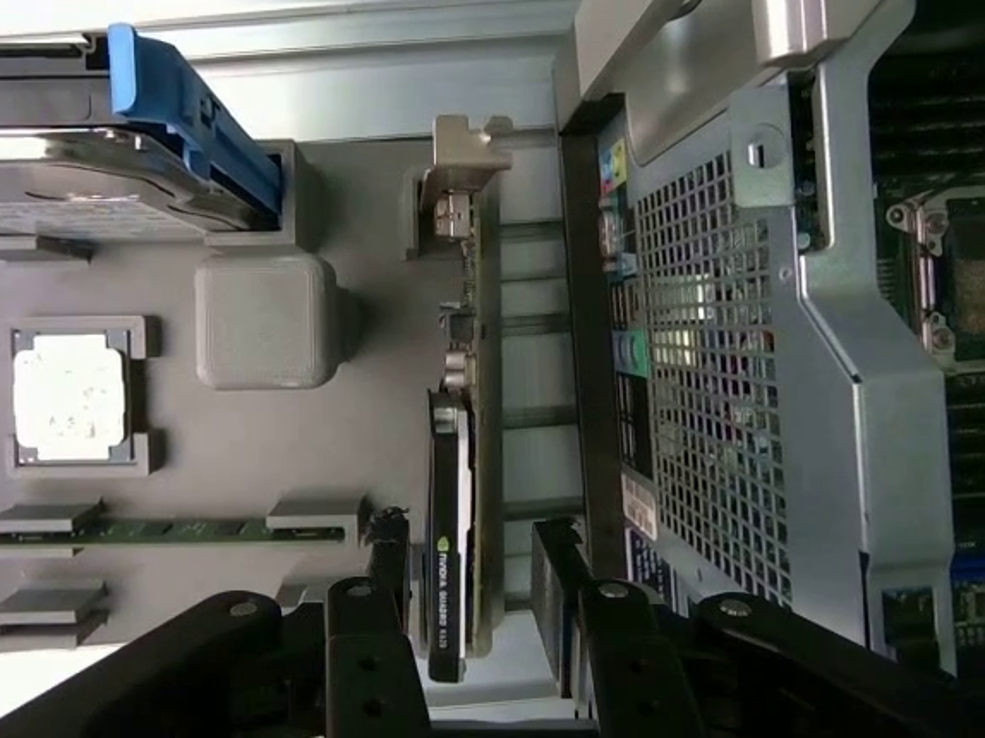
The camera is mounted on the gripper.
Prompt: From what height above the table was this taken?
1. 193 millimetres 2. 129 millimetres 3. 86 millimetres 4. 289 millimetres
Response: 4.

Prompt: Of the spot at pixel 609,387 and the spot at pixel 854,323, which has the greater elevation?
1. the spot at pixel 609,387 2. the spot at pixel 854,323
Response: 2.

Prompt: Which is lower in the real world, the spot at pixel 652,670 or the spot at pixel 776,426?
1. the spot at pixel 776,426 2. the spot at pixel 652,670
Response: 1.

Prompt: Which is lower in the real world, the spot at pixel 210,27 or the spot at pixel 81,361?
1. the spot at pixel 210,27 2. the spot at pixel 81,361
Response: 1.

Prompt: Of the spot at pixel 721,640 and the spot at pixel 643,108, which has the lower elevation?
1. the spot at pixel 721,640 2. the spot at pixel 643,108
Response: 2.

